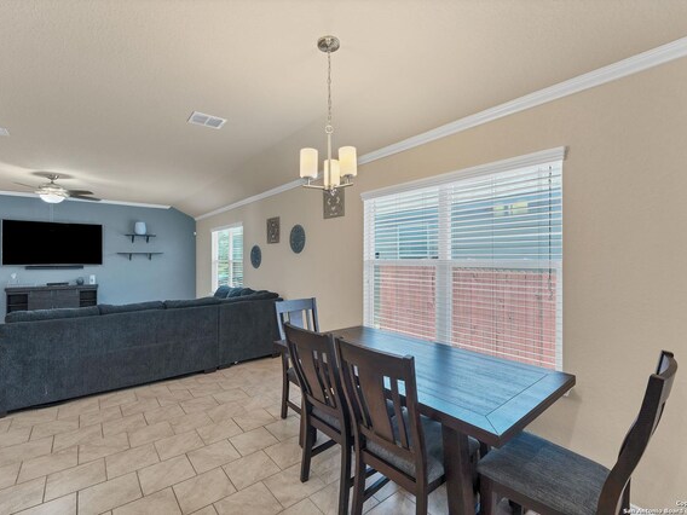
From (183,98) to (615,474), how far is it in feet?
11.1

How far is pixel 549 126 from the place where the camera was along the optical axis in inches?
87.2

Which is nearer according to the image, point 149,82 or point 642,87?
point 642,87

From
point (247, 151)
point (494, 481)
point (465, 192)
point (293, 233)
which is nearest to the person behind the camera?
point (494, 481)

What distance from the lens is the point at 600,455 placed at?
1970 millimetres

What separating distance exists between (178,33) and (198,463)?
8.87 ft

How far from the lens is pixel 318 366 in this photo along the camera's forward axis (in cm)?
174

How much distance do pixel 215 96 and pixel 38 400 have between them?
317 cm

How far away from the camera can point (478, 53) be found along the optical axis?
197cm

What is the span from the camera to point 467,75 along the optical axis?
2.17m

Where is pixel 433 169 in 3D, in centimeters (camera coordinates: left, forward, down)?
(-80, 293, -78)

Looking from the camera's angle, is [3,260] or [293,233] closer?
[293,233]

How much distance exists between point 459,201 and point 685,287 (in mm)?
1448

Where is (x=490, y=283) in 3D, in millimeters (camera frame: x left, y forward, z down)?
(-1130, 2543, 200)

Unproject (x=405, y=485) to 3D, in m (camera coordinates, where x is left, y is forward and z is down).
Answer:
(-0.28, 1.48, 1.03)

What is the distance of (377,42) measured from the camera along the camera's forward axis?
6.30 feet

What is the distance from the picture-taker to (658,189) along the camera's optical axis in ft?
5.90

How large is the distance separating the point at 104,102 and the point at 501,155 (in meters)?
3.20

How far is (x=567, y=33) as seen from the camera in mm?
1751

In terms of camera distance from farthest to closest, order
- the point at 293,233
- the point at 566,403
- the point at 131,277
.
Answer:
the point at 131,277 > the point at 293,233 > the point at 566,403

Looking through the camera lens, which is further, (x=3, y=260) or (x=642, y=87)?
(x=3, y=260)

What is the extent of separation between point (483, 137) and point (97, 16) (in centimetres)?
257

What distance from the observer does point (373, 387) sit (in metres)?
1.46
